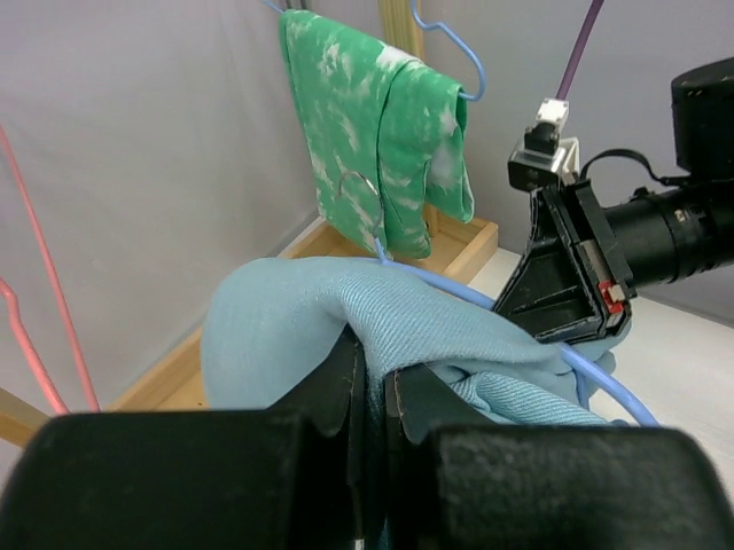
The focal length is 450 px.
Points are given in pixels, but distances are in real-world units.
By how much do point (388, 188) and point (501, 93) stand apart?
0.738 feet

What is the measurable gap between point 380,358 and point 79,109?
0.532 m

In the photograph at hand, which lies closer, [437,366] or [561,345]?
[437,366]

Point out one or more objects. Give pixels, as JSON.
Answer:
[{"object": "hanger", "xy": [592, 370]}, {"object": "trousers", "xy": [345, 322]}]

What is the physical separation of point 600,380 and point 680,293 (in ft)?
1.280

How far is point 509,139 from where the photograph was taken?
601mm

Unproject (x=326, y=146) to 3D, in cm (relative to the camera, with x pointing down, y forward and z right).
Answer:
(-15.0, 51.8, -5.4)

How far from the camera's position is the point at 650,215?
10.86 inches

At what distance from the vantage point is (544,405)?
0.392 ft

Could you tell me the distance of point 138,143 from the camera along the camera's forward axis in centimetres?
54.3

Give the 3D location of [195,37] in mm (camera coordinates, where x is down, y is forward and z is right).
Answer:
(-297, 551, -220)

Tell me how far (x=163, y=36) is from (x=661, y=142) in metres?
0.581

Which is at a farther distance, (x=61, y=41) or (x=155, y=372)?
(x=155, y=372)

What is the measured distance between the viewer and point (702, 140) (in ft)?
0.839

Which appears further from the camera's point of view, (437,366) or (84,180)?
(84,180)

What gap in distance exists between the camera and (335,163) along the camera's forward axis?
51.9 cm

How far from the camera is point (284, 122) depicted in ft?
2.335

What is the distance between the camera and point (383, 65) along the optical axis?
1.244 ft
